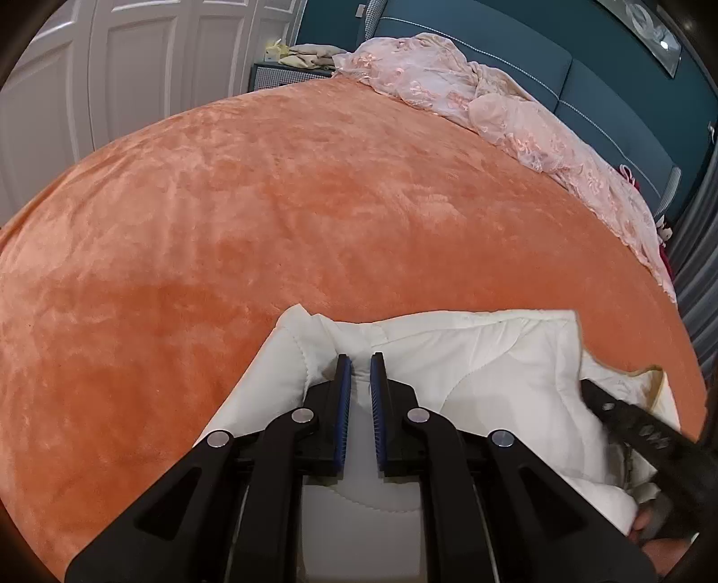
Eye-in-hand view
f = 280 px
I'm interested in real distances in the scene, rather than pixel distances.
Question: Can you estimate how far point <457, 362> is from point <152, 257>? Tell me briefly.
Answer: approx 18.2 centimeters

Question: Give the depth of the orange blanket at <278, 215> relative to the camera. Tell me briefly.
Answer: Close to 17.7 centimeters.

Question: Tell me if point <181, 358> is farther away than point <380, 253>.
Answer: Nope

Question: How far from the camera would you say point <152, 257> is? Answer in a sentence.
Answer: The camera is 12.5 centimeters from point <152, 257>.

Question: Could you check which is nearer to the camera, point <457, 362> or point <439, 278>? Answer in a sentence.
Answer: The nearer one is point <457, 362>.

Question: I want to know how far point <138, 161> is from the camera. Tell me briefly.
Answer: Around 17.5 centimeters.

Question: How far back from the lens is point <338, 219>? Tell me briefly.
Answer: Depth: 19.2 centimeters.

